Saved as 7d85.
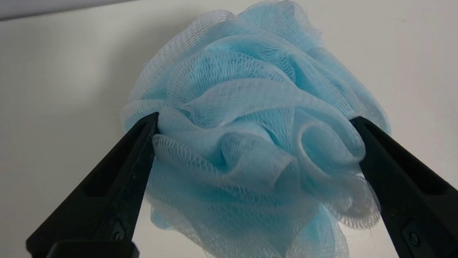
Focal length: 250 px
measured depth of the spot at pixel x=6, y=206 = 18.2 cm
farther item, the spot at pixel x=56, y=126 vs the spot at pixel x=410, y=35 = the spot at pixel x=410, y=35
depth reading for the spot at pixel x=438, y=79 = 22.7 cm
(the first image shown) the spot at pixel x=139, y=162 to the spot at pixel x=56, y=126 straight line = 13.6 cm
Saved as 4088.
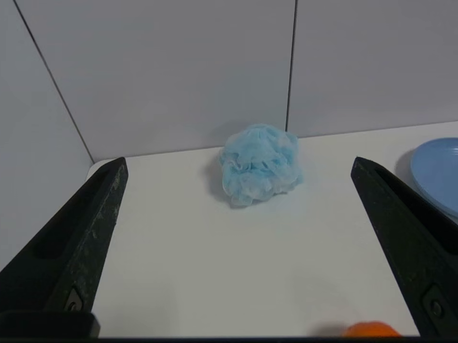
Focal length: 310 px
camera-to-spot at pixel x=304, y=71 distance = 53.7 cm
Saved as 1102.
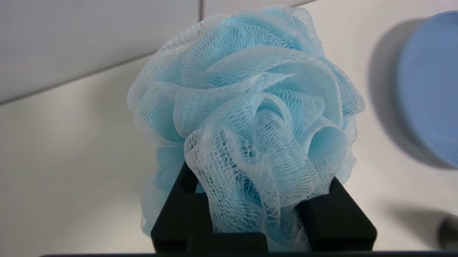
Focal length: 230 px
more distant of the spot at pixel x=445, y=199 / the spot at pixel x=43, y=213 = the spot at pixel x=445, y=199
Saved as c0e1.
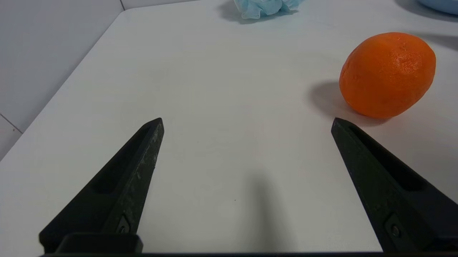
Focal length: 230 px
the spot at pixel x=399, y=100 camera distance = 19.4 cm
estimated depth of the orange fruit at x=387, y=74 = 18.8 cm
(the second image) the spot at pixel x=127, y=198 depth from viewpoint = 54.6 cm
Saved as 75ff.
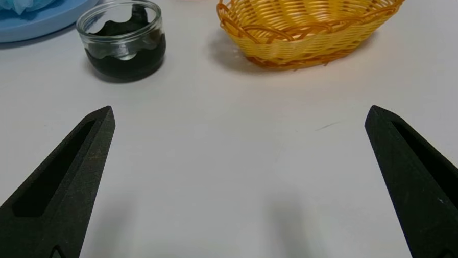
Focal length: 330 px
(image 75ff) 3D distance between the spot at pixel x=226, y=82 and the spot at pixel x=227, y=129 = 6.3 cm
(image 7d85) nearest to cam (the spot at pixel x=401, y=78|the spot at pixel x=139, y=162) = the spot at pixel x=139, y=162
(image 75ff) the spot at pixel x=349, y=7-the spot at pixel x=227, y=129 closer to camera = the spot at pixel x=227, y=129
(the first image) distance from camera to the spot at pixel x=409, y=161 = 8.8 cm
